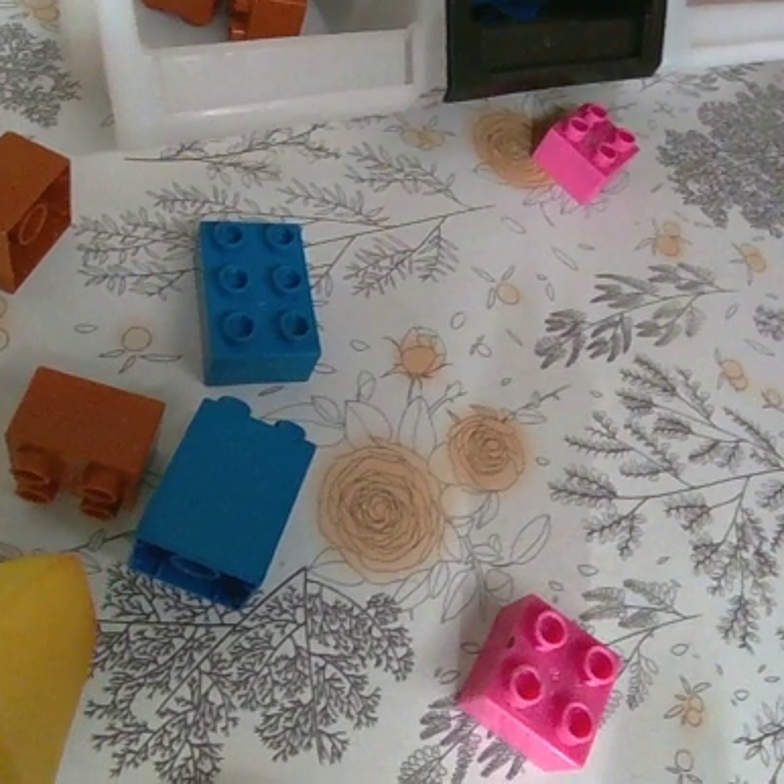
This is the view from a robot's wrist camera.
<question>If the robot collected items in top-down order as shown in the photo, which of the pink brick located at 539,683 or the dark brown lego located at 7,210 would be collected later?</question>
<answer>the pink brick</answer>
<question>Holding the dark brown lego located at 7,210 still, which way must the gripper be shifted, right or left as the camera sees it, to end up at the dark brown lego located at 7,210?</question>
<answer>left</answer>
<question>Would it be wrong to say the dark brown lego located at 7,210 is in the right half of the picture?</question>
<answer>yes</answer>
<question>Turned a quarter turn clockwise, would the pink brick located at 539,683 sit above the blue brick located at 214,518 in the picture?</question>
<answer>no</answer>
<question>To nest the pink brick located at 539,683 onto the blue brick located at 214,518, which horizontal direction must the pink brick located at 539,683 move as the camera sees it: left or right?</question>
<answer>left</answer>
